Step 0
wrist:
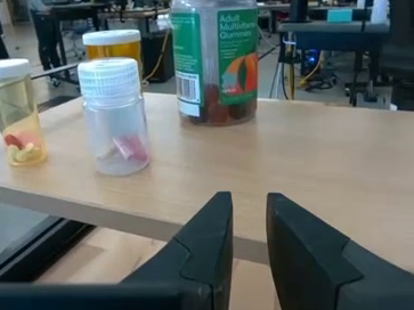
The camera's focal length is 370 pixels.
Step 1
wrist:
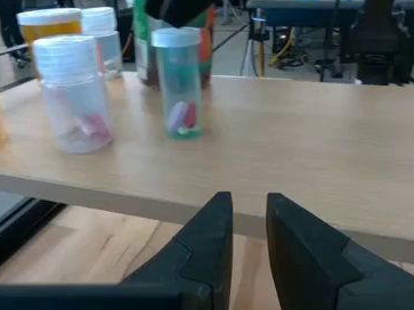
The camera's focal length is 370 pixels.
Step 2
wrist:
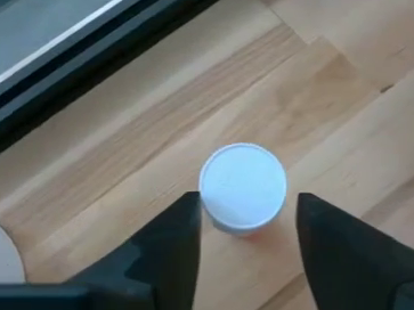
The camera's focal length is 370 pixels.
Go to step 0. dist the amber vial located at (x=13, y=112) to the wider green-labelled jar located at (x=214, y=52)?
13.2 cm or so.

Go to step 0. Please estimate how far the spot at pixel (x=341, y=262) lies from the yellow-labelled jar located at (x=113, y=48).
They're about 25.8 cm apart.

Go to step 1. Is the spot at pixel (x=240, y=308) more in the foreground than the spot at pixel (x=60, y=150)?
no

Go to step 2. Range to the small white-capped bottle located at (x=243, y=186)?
Roughly 9.4 cm from the viewpoint.

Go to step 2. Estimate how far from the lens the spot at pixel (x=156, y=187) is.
That's 17.2 cm.

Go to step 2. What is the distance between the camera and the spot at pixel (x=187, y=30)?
Estimated at 19.7 cm.

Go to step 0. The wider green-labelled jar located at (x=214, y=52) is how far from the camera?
I'd estimate 25.3 cm.

